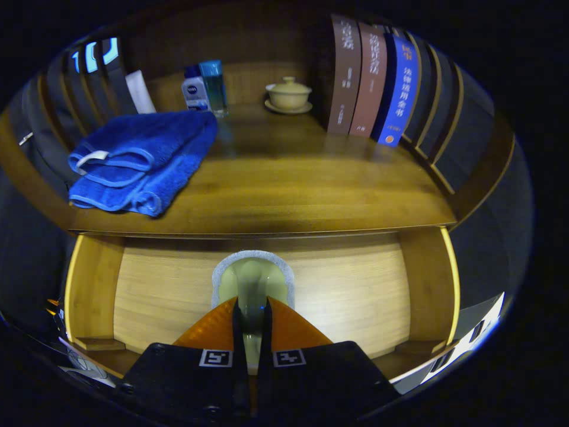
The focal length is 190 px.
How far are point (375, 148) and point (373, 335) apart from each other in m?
0.320

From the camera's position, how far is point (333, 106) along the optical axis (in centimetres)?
23.5

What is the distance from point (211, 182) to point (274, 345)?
0.191 metres

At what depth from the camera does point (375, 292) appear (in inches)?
9.85

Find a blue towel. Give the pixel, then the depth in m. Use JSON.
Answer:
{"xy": [143, 160], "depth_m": 0.155}

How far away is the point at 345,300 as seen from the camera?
0.243 meters

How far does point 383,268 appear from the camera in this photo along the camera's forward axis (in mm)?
271

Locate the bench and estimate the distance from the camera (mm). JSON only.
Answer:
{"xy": [297, 184], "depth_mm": 205}

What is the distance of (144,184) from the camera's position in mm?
157

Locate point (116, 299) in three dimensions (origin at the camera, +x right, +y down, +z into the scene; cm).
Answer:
(-26.9, 16.2, 19.7)

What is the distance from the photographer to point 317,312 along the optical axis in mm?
231

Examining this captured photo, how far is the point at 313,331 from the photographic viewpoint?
3.18 inches

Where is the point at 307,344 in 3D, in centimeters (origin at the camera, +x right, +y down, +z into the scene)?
(1.3, 6.7, 6.8)

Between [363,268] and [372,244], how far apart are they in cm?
5.2

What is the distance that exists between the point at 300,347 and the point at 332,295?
201mm

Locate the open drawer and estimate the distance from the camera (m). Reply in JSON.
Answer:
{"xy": [345, 291], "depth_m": 0.251}

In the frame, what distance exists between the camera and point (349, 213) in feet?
0.604

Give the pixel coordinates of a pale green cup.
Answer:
[253, 281]

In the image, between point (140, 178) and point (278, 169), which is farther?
point (278, 169)

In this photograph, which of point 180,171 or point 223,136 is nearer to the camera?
point 180,171

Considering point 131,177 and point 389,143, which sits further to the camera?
point 389,143
